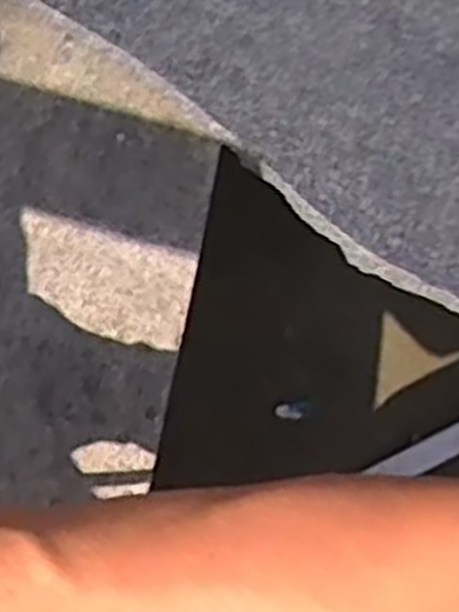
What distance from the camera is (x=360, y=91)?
2.072 feet

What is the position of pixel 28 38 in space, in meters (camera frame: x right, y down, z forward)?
(-0.140, -0.187, 0.619)

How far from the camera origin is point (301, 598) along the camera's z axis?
1.168 ft

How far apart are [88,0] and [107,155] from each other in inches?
4.58

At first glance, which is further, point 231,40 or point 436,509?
point 231,40

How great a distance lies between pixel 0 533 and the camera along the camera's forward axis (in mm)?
336

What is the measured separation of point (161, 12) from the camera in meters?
0.622

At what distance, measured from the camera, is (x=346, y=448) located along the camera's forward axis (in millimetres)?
1415

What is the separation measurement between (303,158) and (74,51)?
6.88 inches

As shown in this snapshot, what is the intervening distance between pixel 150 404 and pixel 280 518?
191 millimetres

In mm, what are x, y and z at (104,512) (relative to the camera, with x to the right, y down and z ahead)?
(-48, 76, 358)

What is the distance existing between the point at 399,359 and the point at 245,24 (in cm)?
92.8

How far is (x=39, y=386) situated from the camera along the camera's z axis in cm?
53.5

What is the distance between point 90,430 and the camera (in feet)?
1.759

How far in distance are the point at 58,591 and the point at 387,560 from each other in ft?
0.391

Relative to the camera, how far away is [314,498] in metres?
0.371

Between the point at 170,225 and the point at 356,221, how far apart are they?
0.116 meters

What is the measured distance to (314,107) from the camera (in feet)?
2.017

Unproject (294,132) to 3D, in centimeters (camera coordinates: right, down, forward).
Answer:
(4.3, -11.4, 60.4)
